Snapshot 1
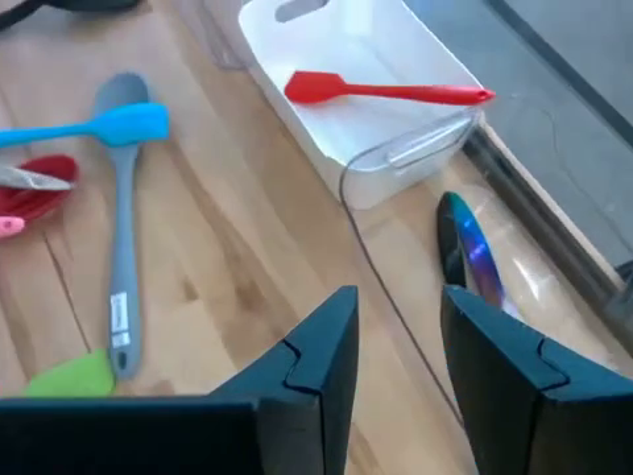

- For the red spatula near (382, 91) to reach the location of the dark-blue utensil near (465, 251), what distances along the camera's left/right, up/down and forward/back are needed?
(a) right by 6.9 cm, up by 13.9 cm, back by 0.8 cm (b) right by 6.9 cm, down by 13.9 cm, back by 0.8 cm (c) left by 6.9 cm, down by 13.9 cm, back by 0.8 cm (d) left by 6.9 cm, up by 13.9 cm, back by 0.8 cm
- (b) right by 6.9 cm, down by 13.9 cm, back by 0.8 cm
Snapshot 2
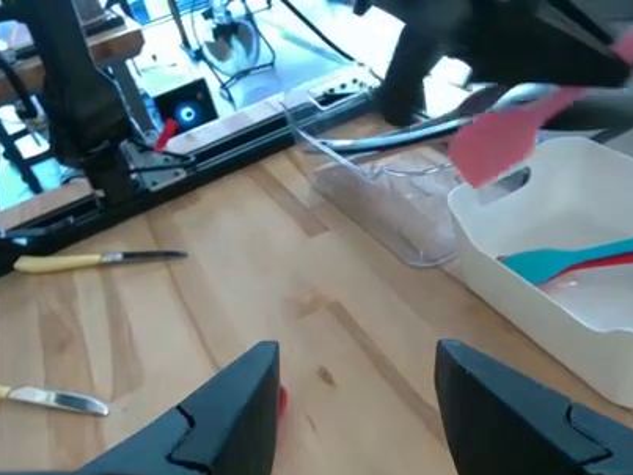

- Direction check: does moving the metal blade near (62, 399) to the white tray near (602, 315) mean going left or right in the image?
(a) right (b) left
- (a) right
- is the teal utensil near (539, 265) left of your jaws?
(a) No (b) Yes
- (a) No
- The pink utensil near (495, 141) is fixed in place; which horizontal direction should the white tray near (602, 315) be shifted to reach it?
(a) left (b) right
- (a) left
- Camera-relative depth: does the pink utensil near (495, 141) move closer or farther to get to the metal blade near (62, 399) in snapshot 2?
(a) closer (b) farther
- (b) farther
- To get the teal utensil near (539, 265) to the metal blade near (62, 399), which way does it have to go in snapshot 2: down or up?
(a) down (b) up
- (a) down
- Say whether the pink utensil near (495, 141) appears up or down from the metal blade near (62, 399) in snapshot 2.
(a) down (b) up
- (b) up
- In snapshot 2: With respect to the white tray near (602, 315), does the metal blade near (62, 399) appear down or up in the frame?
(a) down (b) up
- (a) down
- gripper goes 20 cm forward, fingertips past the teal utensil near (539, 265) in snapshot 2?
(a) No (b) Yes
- (a) No
